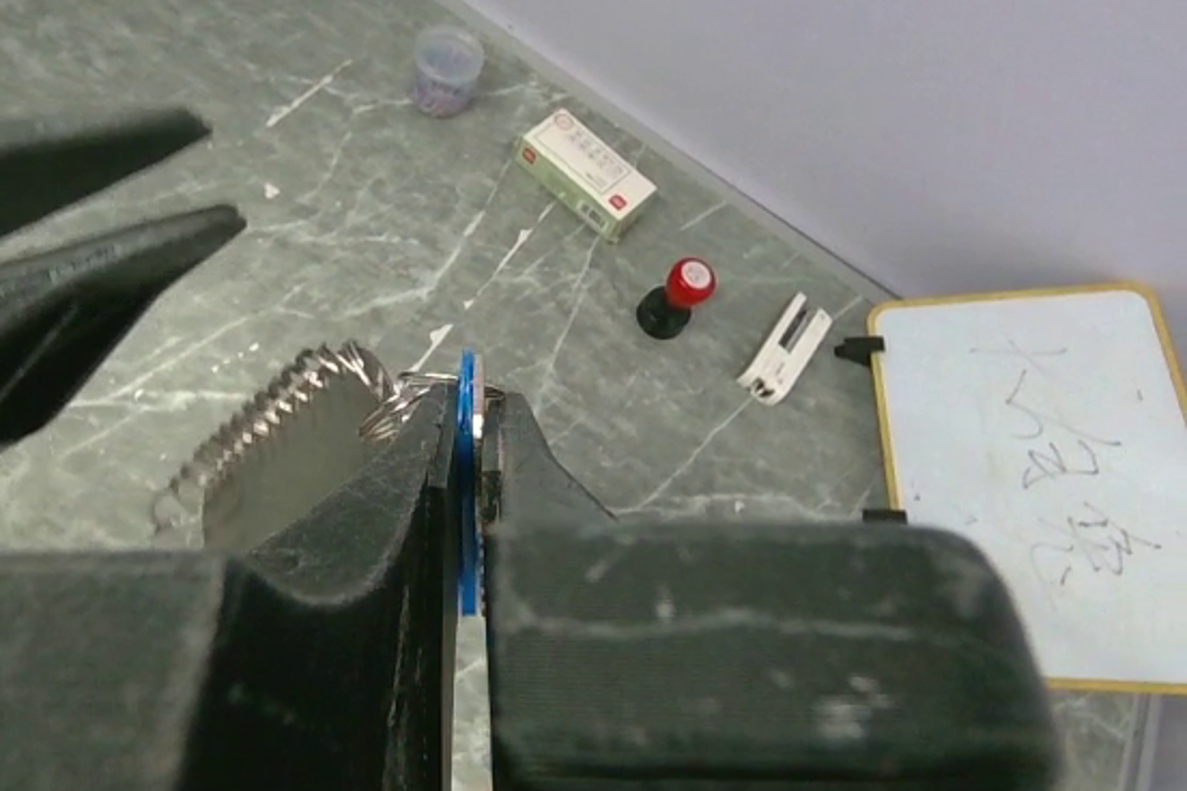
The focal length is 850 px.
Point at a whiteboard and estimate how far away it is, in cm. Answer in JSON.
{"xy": [1031, 405], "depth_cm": 64.6}
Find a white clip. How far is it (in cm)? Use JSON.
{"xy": [792, 340], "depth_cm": 69.3}
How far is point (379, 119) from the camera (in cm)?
72.7
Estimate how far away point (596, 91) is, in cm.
80.6
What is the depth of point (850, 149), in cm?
71.4
